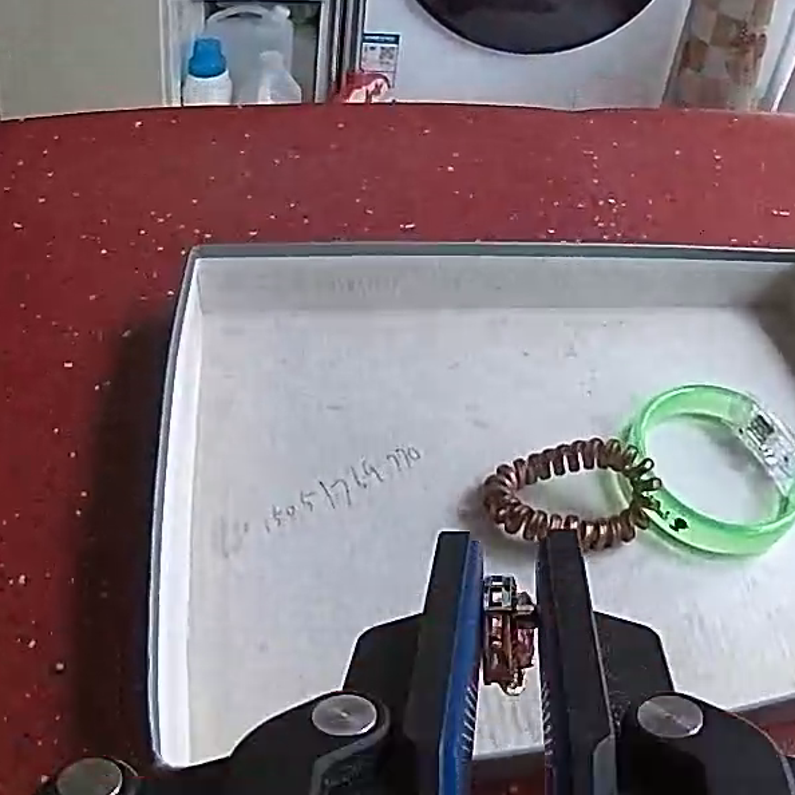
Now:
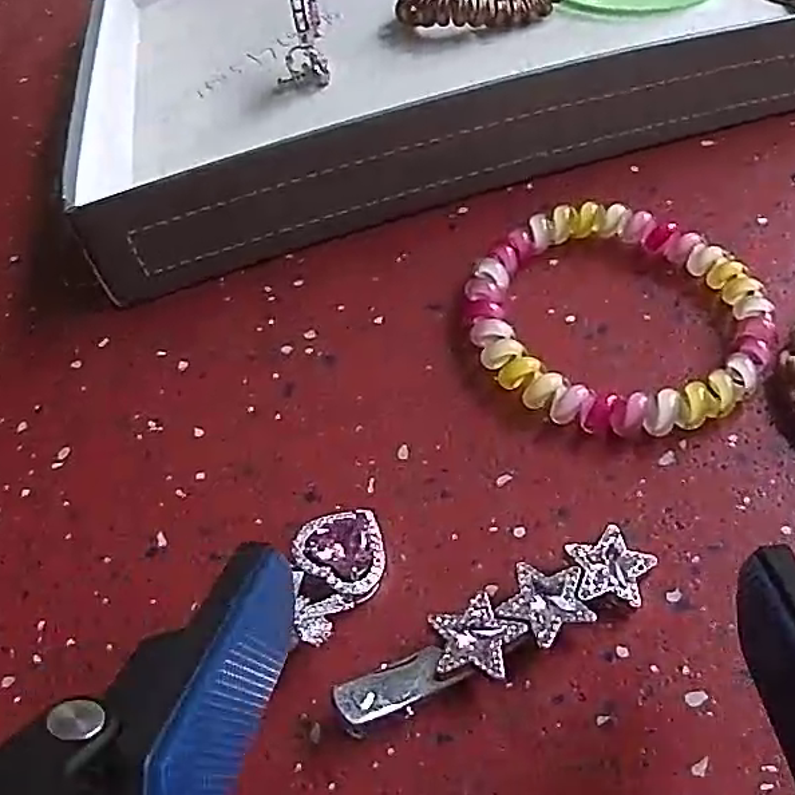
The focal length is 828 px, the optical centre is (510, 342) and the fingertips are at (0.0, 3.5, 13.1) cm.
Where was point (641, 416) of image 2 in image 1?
out of view
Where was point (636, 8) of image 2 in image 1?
[712, 550]
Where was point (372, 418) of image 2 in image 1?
out of view
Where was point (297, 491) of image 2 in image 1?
out of view
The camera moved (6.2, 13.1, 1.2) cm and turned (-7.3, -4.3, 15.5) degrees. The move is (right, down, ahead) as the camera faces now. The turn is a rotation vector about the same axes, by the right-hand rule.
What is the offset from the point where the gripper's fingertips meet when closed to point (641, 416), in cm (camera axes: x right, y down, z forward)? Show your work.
Match in image 1: out of view, so can't triangulate
Depth ≈ 16.5 cm
Right of the camera = (x - centre x) × depth / focal length = (641 - 510) × 16.5 / 828 = 2.6 cm
Down from the camera = (y - centre y) × depth / focal length = (416 - 342) × 16.5 / 828 = 1.5 cm
Offset = (right, down, depth) - fingertips = (2.6, 1.5, 16.5) - (0.0, 3.5, 13.1) = (2.6, -2.0, 3.4) cm
Between the fingers? no
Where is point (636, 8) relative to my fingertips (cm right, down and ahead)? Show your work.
Match in image 1: (712, 550)
Lens distortion: too large to triangulate
Depth ≈ 27.4 cm
Right of the camera ≈ 4.4 cm
Down from the camera ≈ -11.8 cm
Offset = (right, down, depth) - fingertips = (4.4, -11.8, 27.4) - (0.0, 3.5, 13.1) = (4.4, -15.3, 14.3) cm
Between the fingers? no
